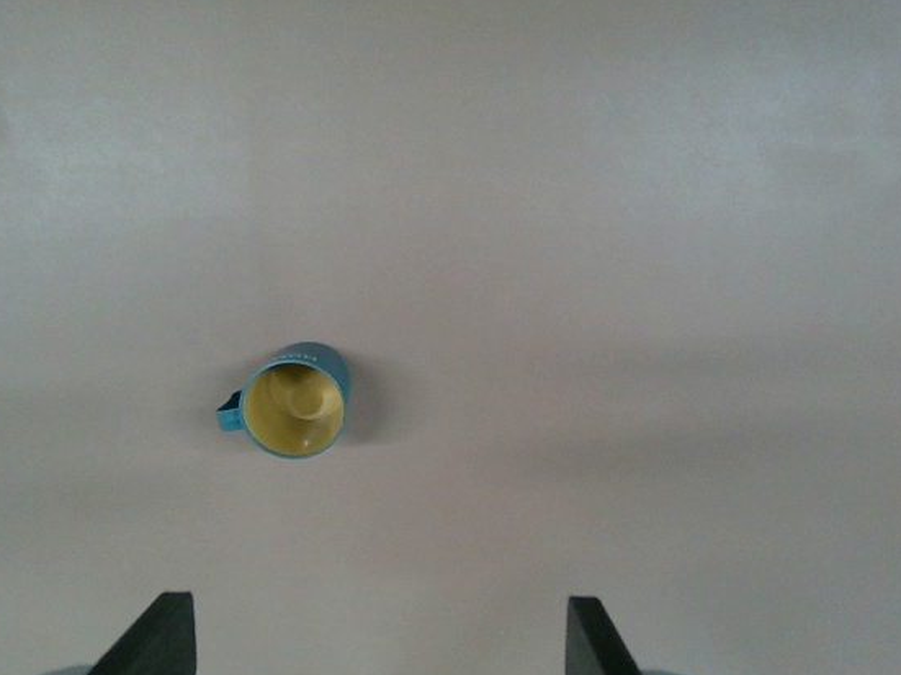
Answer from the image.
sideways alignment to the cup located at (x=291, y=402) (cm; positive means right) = -11.3
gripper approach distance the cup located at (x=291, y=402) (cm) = 42.8
